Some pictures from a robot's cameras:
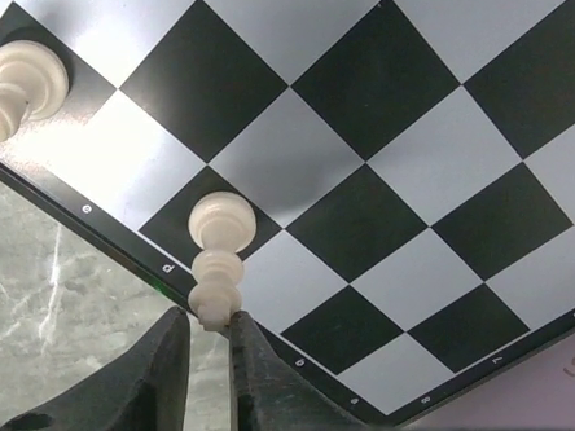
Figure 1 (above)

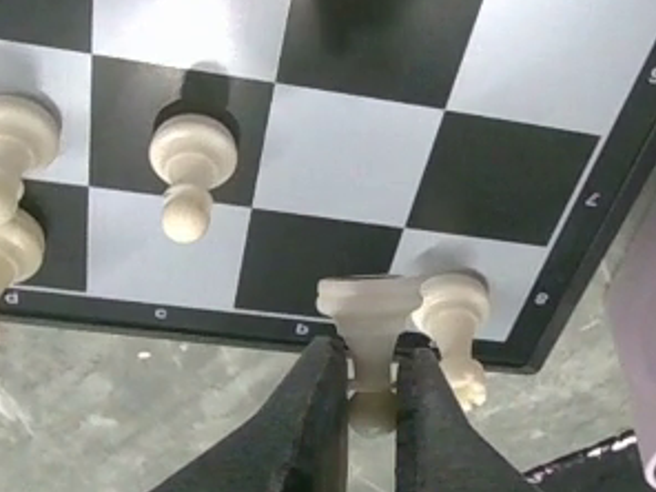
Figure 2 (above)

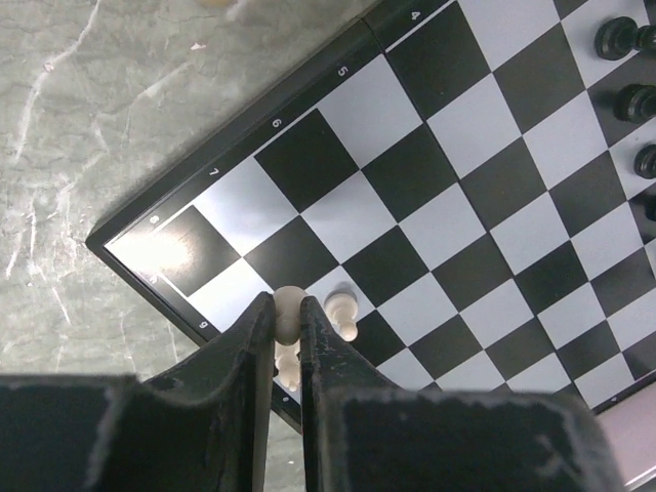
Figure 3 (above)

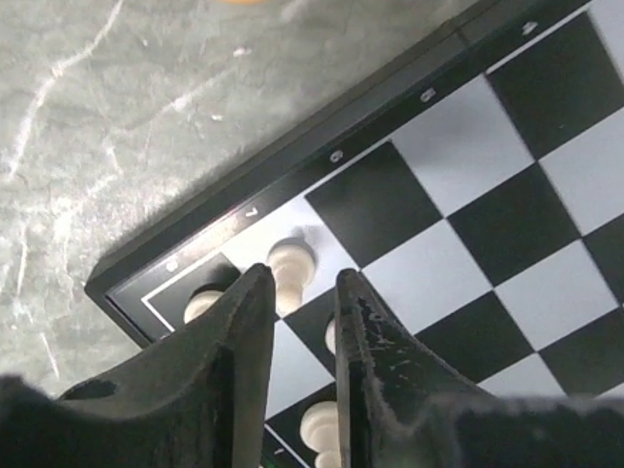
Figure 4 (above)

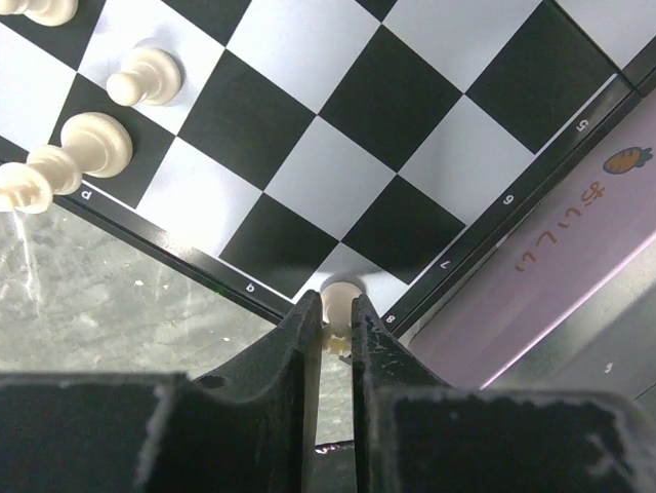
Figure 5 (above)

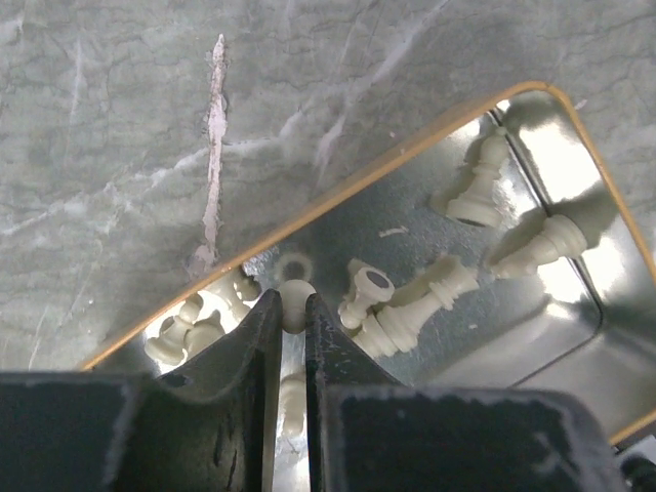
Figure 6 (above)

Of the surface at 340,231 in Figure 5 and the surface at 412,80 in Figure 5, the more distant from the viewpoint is the surface at 340,231 in Figure 5.
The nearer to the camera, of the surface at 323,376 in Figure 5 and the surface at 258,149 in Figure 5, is the surface at 258,149 in Figure 5.
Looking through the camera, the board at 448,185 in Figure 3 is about 19.7 centimetres away.
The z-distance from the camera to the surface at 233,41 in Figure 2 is 16.6 centimetres.
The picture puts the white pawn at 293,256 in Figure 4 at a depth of 19.4 centimetres.
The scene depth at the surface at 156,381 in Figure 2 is 26.5 centimetres.
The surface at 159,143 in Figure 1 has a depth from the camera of 15.3 centimetres.
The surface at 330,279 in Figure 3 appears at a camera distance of 20.5 centimetres.
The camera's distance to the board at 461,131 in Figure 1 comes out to 15.9 centimetres.
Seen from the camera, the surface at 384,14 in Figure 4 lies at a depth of 17.8 centimetres.
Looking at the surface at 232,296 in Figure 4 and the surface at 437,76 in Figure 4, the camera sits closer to the surface at 232,296 in Figure 4.
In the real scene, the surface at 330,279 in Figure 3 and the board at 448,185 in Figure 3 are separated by 6.7 centimetres, point to point.
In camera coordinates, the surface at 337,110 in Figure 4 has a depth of 17.9 centimetres.
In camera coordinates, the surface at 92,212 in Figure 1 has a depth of 16.4 centimetres.
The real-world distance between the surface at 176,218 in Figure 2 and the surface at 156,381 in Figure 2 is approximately 11.0 centimetres.
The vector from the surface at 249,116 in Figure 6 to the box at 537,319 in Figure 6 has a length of 14.2 centimetres.
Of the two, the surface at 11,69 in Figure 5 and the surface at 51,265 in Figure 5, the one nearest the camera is the surface at 11,69 in Figure 5.
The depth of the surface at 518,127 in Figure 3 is 19.1 centimetres.
